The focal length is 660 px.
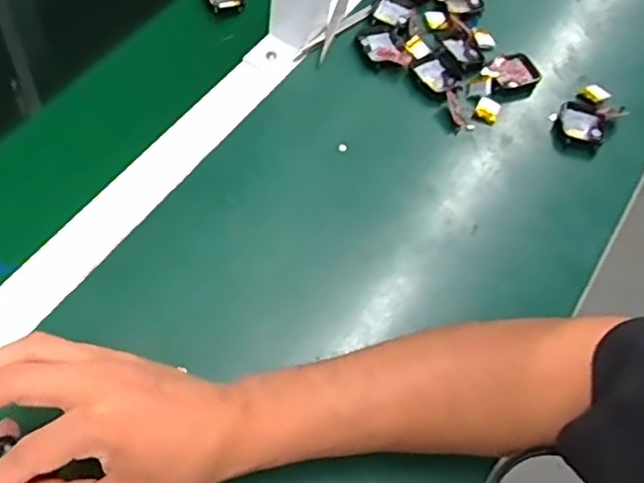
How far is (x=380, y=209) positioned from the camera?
52.0cm

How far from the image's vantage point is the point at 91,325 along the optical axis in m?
0.44

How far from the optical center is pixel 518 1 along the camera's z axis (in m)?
0.67

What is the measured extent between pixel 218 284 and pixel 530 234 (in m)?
0.24

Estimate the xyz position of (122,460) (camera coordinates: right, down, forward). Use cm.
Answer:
(-9.6, 10.5, 31.2)

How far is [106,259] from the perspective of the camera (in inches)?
18.41

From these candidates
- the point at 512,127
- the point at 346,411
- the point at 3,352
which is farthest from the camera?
the point at 512,127

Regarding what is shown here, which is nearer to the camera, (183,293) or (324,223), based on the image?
(183,293)

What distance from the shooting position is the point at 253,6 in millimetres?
601

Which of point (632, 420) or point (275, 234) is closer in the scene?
point (632, 420)

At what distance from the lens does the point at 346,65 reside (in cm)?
58.1

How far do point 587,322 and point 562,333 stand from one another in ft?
0.06

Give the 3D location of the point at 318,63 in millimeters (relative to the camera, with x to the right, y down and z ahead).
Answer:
(-3, -153, 574)

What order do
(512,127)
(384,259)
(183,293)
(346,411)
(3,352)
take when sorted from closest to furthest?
(3,352), (346,411), (183,293), (384,259), (512,127)

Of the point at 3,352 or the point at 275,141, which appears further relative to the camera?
the point at 275,141

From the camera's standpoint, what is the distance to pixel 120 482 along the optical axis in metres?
0.32

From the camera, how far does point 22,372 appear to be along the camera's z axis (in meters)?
0.32

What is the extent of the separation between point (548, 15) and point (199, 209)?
1.309ft

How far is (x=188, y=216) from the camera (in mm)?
490

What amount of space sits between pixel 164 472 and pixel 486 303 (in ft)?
0.88

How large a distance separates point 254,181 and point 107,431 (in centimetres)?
25.3

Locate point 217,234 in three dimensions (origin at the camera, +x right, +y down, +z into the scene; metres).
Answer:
(-0.077, -0.005, 0.483)

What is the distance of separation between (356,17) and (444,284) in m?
0.27
